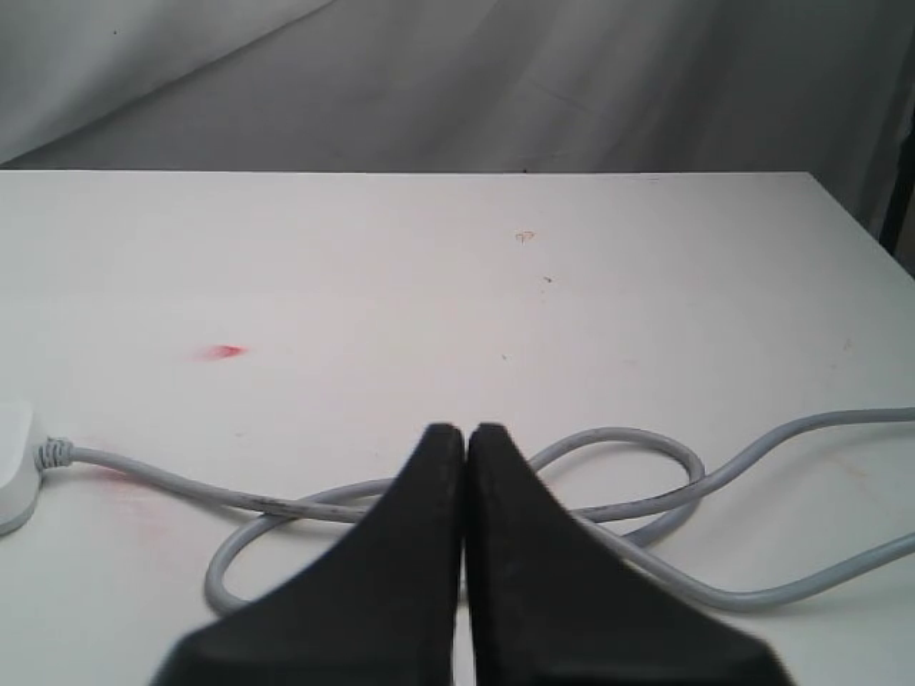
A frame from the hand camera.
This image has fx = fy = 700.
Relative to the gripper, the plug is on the left.
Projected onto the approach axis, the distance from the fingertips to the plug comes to 8.1 in.
